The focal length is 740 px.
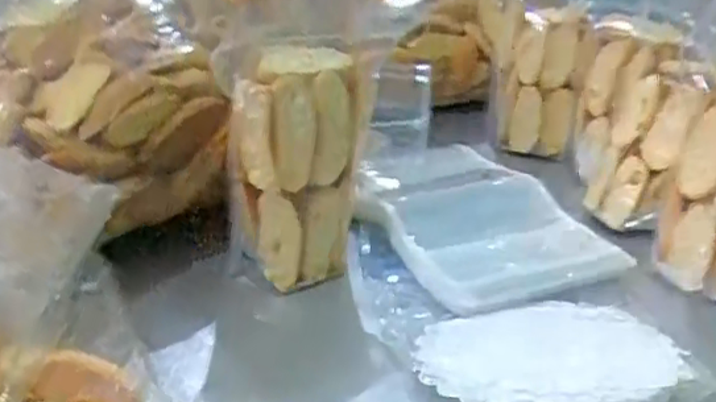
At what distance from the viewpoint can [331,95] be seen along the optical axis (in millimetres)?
595

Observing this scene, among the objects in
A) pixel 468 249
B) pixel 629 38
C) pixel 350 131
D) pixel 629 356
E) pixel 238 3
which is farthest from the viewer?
pixel 238 3

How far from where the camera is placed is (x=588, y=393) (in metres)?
0.524

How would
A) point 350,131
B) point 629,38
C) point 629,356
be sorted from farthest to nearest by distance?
point 629,38
point 350,131
point 629,356

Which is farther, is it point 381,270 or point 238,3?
point 238,3

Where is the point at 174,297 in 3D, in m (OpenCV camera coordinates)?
(-0.154, 0.081, 0.619)

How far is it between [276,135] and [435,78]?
1.902 feet

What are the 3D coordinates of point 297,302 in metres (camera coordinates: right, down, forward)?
(-0.054, 0.090, 0.654)

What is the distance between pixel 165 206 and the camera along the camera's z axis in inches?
25.13

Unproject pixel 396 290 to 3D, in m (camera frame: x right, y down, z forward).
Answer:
(0.036, 0.084, 0.689)

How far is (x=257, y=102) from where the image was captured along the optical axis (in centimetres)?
56.1

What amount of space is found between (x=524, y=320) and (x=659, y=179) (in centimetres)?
27.0

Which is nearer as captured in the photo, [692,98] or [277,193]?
[277,193]

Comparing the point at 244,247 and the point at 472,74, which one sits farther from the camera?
the point at 472,74

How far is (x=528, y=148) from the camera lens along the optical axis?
1.042 meters

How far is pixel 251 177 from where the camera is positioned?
60.8cm

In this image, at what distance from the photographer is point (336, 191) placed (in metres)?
0.662

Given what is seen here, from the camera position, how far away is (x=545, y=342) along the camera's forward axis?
579 millimetres

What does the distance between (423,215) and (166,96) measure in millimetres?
272

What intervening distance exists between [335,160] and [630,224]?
0.359 metres

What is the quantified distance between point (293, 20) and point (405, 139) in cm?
30.5

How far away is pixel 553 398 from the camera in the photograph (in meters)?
0.521

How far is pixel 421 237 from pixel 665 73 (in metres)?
0.325
